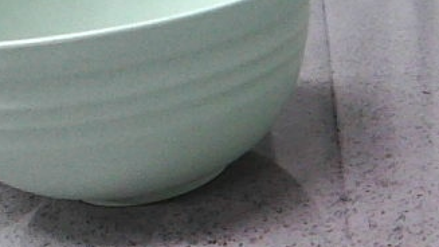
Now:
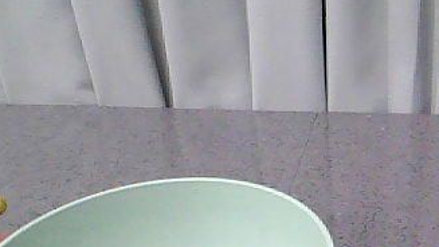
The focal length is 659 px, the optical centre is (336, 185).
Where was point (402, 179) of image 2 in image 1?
[403, 11]
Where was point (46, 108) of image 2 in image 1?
out of view
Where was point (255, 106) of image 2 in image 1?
out of view
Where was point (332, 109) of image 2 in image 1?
out of view
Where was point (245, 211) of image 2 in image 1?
out of view
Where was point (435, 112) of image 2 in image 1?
out of view
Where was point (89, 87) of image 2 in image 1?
out of view
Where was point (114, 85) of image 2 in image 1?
out of view
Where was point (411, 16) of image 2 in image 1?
out of view
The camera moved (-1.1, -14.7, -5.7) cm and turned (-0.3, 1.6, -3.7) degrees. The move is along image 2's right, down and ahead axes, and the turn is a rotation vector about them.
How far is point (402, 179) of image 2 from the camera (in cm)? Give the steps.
In image 1: (403, 11)
Lens distortion: small
Without the rotation = (403, 11) rotated by (0.3, -1.6, 3.7) degrees = (396, 12)
Shift in y = 12 − 179 = -167 px
Pixels from centre = 12 − 185 = -173 px
Depth = (focal length × move down − pixels from centre × move ahead) ÷ shift = (659 × (-14.7) − (-173) × (-5.7)) ÷ (-167) = (-9687.3 − 986.1) ÷ (-167) = -10673.4 ÷ (-167) = 63.9 cm
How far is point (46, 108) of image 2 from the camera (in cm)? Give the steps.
In image 1: out of view, so can't triangulate
Depth ≈ 81.6 cm
